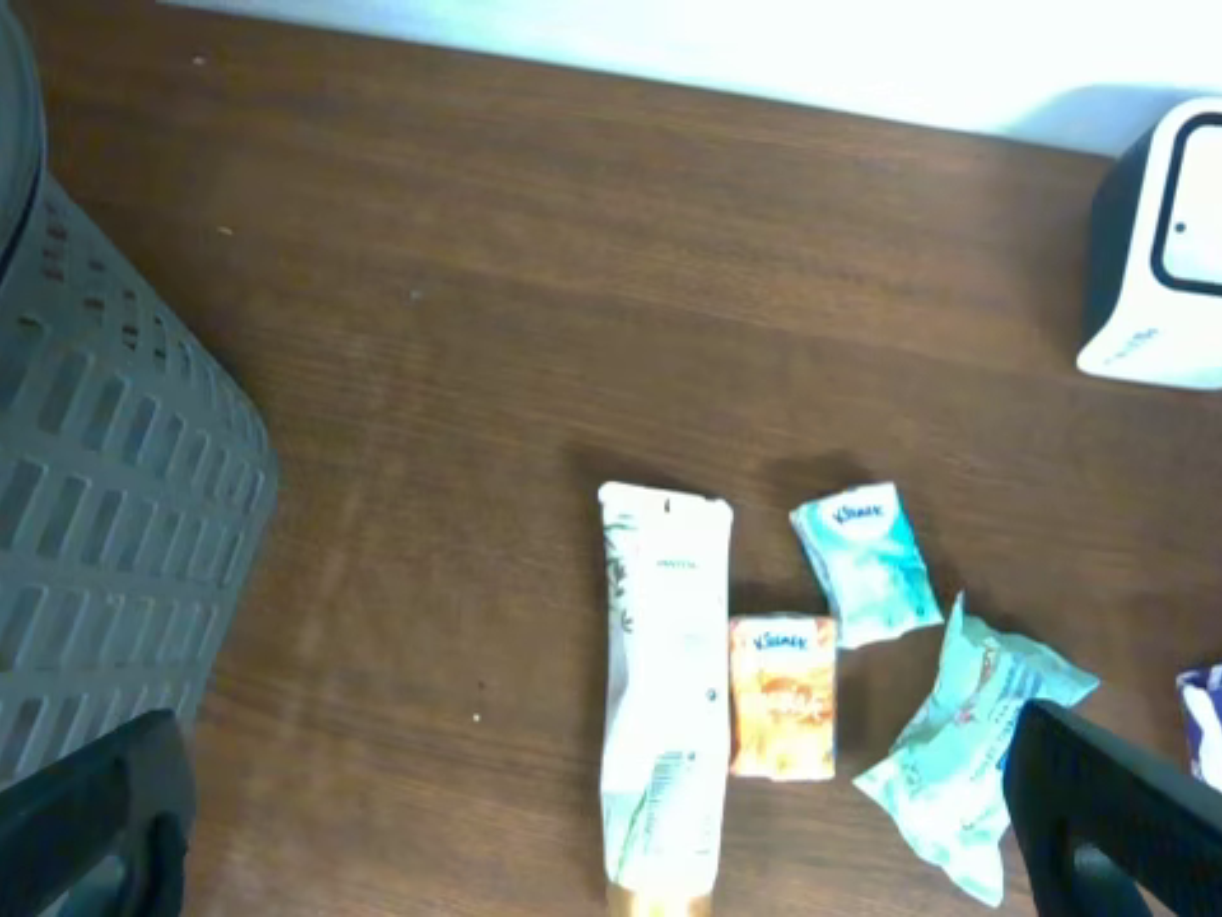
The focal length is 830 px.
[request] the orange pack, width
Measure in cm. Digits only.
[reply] 4.8
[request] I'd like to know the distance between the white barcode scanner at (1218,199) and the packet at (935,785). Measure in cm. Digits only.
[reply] 31.1
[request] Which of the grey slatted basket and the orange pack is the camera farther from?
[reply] orange pack
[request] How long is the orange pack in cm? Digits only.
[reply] 7.8
